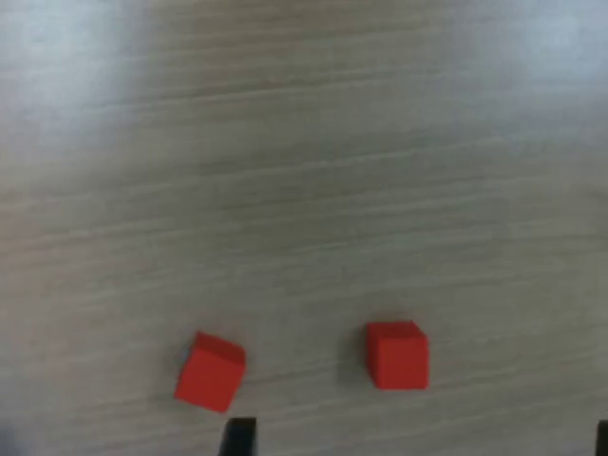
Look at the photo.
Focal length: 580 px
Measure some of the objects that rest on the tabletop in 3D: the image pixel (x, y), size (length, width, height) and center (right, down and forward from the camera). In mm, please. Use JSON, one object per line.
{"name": "red cube", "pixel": [211, 376], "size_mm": [26, 26, 28], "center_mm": [-44, 67, 278]}
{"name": "red cube", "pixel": [398, 353], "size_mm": [27, 26, 27], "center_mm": [45, 61, 288]}

